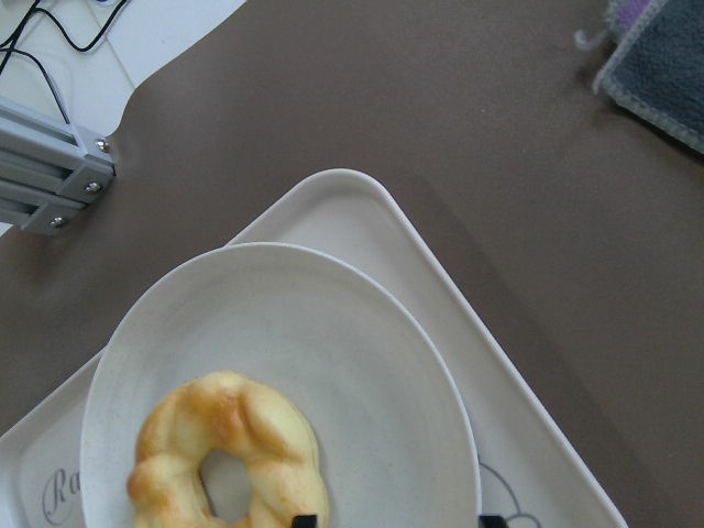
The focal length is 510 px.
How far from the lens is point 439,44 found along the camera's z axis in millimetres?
244

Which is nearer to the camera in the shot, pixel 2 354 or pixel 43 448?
pixel 43 448

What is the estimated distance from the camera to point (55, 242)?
330mm

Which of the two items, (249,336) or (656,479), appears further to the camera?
(249,336)

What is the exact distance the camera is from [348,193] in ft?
0.822

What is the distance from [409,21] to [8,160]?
0.725ft

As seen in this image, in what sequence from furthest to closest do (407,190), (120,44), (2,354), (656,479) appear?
(120,44) > (2,354) > (407,190) > (656,479)

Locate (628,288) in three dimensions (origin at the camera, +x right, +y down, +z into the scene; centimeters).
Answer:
(10.8, 1.0, 20.0)

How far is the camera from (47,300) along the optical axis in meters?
0.326

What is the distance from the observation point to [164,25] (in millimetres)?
479

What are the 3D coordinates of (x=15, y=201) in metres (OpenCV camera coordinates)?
(-0.196, -0.035, 0.295)

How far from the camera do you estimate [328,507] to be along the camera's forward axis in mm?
222

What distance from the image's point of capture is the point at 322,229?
0.254 meters

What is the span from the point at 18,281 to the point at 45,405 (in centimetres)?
9.1

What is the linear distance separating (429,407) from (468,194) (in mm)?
95

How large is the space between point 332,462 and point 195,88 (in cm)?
22.3

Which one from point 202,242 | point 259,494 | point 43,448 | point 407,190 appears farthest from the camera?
point 43,448

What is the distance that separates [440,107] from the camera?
24.0 centimetres

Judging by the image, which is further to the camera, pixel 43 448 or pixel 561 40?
pixel 43 448

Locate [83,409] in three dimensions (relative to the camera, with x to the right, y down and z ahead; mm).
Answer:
(-159, 87, 299)

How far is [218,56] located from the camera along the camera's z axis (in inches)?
11.69

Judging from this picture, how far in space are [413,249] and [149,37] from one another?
391mm

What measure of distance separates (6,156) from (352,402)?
221 mm
